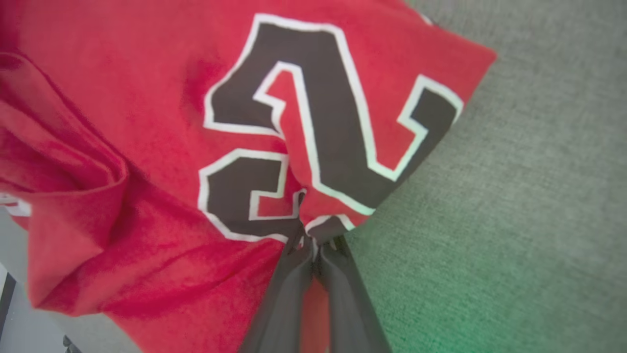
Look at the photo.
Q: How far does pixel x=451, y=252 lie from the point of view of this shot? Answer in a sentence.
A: Its depth is about 8.3 cm.
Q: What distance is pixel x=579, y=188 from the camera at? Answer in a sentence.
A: Pixel x=579, y=188 sits about 7.4 cm away.
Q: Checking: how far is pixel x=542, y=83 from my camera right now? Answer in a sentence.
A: I'd estimate 8.0 cm.
